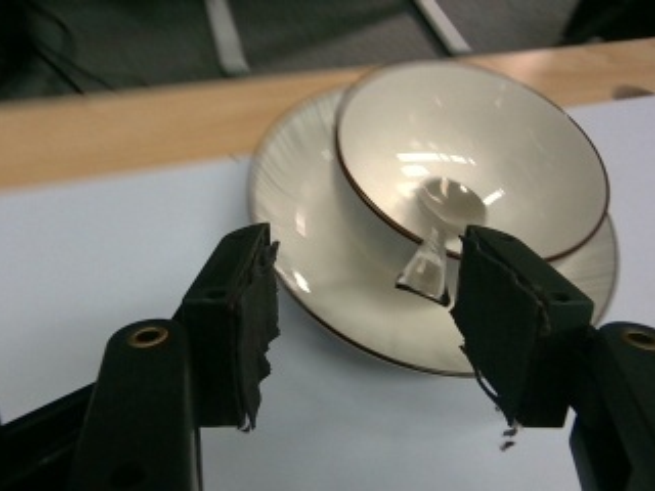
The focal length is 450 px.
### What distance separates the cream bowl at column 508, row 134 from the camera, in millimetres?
213

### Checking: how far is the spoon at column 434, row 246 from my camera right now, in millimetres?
146

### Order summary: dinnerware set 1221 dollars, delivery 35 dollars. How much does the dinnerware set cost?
The dinnerware set costs 1221 dollars.

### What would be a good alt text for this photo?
A robot gripper reaches toward cream dishes with dark rims and a spoon on a white surface.

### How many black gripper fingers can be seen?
Two

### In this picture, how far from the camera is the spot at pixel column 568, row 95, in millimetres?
370

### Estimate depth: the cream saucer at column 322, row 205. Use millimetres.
229

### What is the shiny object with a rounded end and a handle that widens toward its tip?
It is a spoon.

